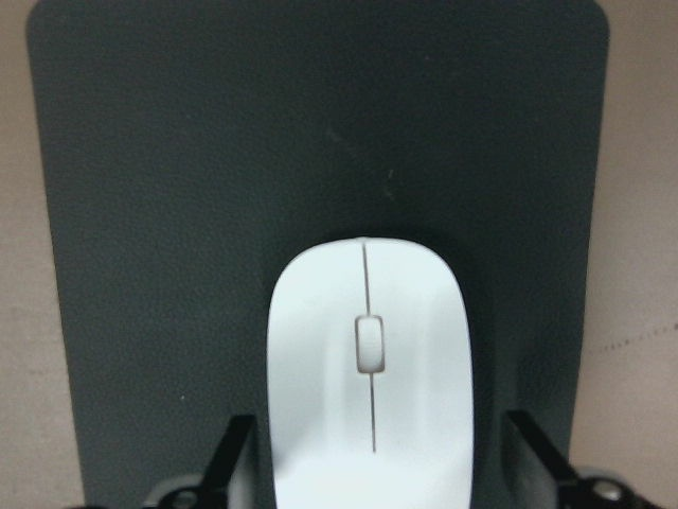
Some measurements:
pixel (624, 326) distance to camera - 16 cm.
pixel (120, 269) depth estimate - 15 cm.
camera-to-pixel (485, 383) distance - 16 cm.
